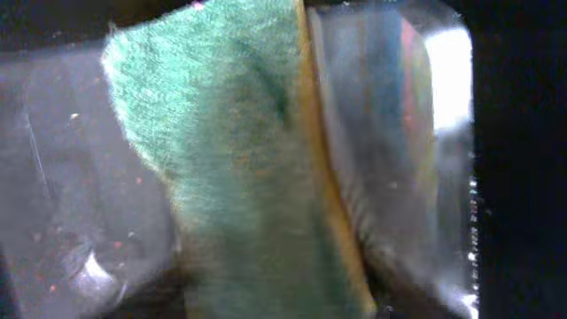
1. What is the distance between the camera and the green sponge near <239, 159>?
It's about 83 millimetres away.
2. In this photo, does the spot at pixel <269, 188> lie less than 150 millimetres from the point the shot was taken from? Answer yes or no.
yes
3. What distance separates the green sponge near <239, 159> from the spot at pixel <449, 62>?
Approximately 72 millimetres.
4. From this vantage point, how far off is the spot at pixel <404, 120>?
94 millimetres from the camera.
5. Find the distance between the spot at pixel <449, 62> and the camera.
It's about 90 millimetres away.
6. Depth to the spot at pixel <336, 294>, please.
I'd estimate 86 millimetres.
